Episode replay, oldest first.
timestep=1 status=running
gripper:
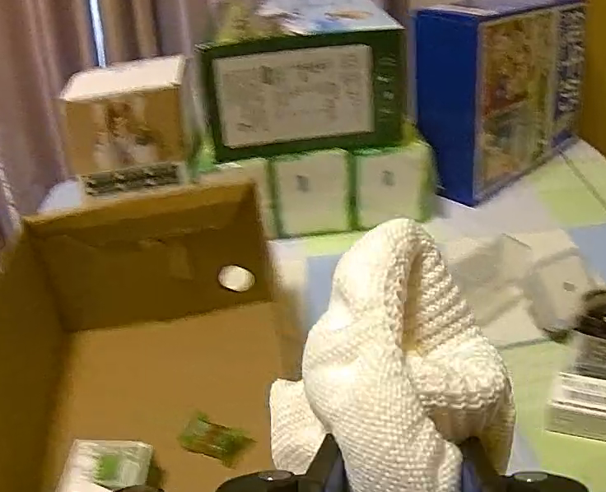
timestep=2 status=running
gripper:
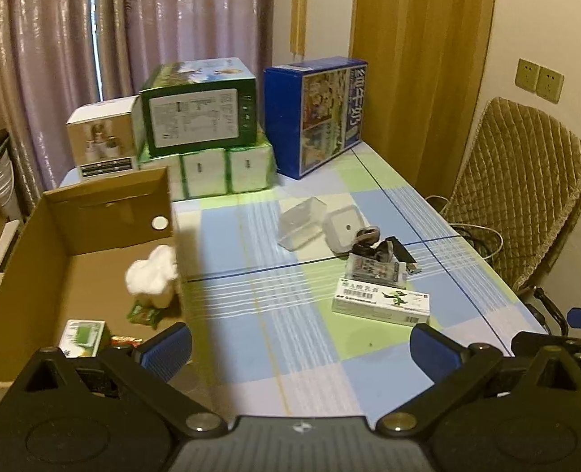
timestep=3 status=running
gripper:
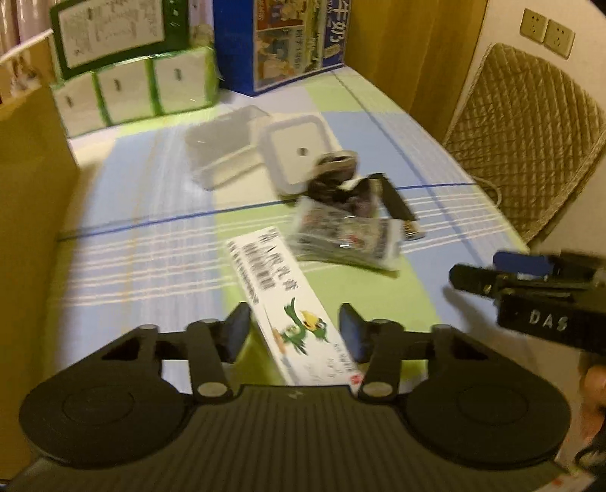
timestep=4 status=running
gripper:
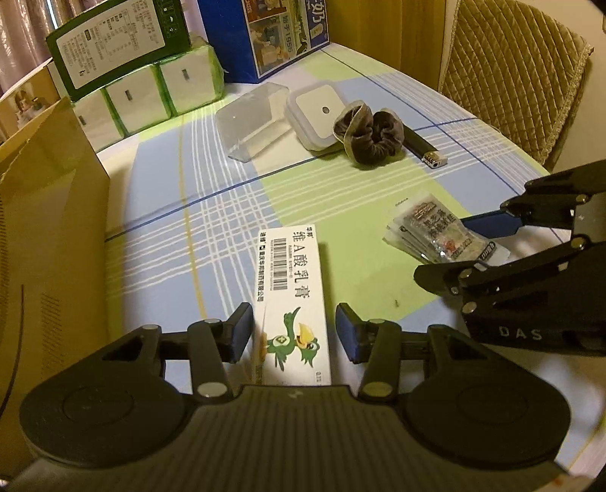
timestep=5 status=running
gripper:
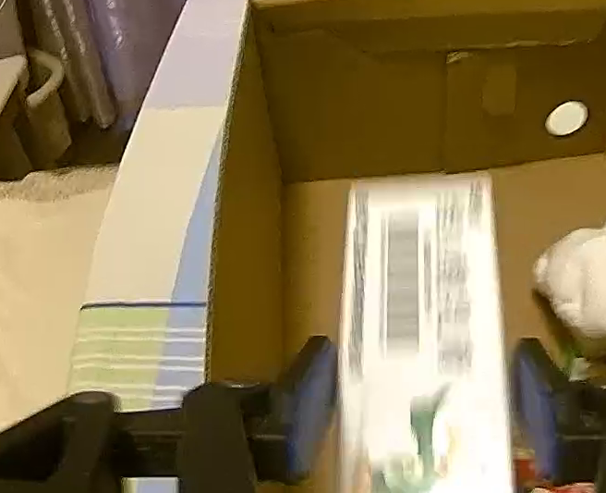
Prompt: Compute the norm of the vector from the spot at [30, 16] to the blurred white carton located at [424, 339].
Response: approximately 164.4 centimetres

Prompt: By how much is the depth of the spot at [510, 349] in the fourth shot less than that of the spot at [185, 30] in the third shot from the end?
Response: 14.0 centimetres

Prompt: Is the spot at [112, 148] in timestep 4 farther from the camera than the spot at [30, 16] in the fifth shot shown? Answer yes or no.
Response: no

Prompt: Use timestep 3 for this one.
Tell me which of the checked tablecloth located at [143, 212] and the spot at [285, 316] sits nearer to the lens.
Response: the spot at [285, 316]

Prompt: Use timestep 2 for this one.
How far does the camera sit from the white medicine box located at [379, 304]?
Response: approximately 40.8 centimetres

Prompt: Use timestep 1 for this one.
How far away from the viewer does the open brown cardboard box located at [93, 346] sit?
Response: approximately 55.3 centimetres

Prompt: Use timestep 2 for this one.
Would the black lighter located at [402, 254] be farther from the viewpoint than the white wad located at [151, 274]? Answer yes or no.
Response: yes

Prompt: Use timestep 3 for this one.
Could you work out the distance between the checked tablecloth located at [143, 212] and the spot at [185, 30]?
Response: approximately 25.1 centimetres

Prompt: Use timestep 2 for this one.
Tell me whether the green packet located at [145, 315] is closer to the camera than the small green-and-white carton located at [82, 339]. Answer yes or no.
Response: no

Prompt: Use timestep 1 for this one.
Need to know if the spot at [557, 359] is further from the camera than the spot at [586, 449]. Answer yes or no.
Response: yes

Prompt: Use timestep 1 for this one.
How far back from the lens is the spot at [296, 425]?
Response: approximately 14.2 centimetres

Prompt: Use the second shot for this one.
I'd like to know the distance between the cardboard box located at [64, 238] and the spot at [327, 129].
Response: approximately 57.0 centimetres

